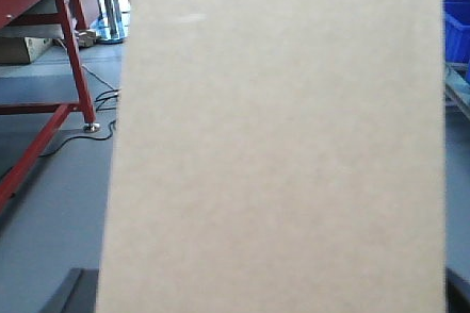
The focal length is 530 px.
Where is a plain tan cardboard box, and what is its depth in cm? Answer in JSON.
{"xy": [276, 185], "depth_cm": 7.6}
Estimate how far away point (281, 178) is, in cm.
7.6
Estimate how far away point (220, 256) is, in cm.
7.5
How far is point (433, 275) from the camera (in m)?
0.07
